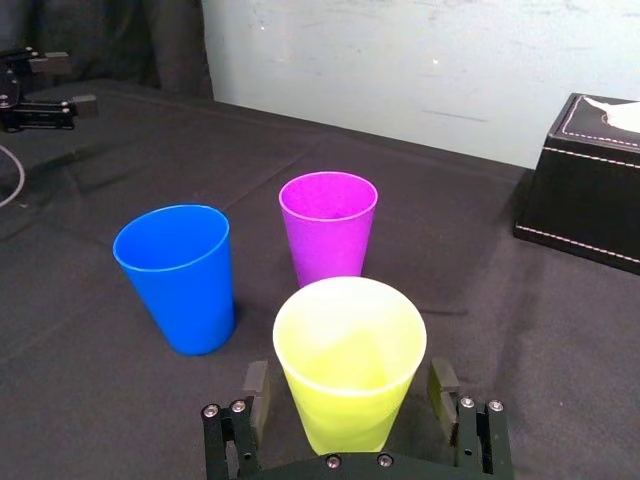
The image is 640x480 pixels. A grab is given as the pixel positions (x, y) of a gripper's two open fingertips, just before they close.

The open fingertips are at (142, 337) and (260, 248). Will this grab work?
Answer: Yes

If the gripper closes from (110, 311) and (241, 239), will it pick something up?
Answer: Yes

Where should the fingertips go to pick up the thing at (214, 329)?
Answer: [[110, 296], [252, 254]]

